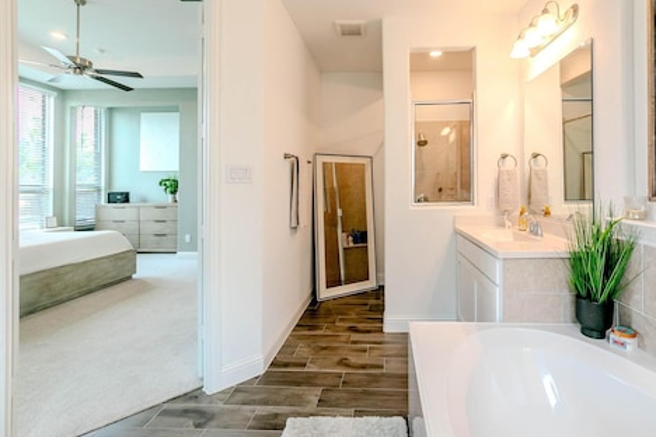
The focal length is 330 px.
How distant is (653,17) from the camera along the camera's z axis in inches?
42.6

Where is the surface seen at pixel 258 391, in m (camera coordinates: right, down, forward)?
(-0.37, 1.00, 2.12)

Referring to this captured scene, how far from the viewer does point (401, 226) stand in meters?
2.71

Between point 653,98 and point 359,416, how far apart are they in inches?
78.5

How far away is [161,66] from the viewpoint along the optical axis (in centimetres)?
491

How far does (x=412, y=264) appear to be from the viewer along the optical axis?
2732 mm

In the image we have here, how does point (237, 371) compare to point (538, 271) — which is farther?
point (237, 371)

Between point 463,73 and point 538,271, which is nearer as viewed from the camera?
point 538,271

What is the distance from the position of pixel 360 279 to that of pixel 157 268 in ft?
10.4

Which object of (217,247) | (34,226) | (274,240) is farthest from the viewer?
(34,226)

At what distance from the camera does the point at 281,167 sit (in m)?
2.63

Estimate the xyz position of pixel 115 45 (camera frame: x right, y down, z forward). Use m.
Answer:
(-2.47, -2.09, 4.23)

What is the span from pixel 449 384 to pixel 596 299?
0.81 metres

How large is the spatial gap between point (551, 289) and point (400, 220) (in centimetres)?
131

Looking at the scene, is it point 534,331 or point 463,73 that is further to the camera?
point 463,73

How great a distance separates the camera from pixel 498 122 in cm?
247

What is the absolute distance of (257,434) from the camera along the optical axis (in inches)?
69.4

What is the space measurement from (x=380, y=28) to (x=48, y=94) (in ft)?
19.5

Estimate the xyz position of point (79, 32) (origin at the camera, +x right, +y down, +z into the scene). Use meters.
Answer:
(-2.52, -1.95, 3.73)

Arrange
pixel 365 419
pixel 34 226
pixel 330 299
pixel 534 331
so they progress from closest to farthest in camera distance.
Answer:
pixel 534 331, pixel 365 419, pixel 330 299, pixel 34 226

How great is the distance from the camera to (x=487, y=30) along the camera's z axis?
2.44 metres

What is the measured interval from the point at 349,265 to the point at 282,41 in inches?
94.3

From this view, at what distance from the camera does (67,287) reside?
152 inches
